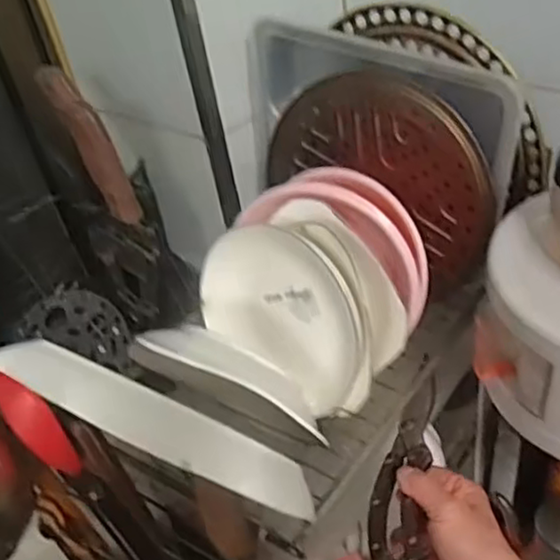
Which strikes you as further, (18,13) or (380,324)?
(18,13)

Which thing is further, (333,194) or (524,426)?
(333,194)

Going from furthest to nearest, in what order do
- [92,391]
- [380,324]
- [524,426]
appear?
[380,324], [524,426], [92,391]

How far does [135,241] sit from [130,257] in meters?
0.03

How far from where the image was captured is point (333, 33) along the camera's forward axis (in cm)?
66.3

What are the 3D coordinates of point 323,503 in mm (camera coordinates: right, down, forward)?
(33, 167, 488)

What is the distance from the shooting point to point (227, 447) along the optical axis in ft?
1.34

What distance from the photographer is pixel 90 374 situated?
0.45m

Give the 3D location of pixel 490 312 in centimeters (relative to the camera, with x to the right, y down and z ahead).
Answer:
(16.5, 2.6, 50.9)

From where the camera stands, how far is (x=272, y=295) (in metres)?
0.62

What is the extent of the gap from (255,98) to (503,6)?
285 mm

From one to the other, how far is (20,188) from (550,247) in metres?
0.70

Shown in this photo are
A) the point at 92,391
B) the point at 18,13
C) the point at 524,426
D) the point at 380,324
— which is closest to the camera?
the point at 92,391

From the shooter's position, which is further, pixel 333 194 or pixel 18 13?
pixel 18 13

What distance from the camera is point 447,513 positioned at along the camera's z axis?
1.480 ft

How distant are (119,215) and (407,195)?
0.27m

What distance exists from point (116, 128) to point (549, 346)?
1.784ft

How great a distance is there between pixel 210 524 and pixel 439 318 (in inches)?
11.67

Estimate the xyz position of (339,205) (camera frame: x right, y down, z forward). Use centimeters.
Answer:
(5.6, -6.6, 61.9)

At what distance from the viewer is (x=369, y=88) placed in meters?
0.62

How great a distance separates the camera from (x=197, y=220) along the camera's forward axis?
0.80 meters

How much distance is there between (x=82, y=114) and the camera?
61.5 cm

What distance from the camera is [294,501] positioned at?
1.442 feet
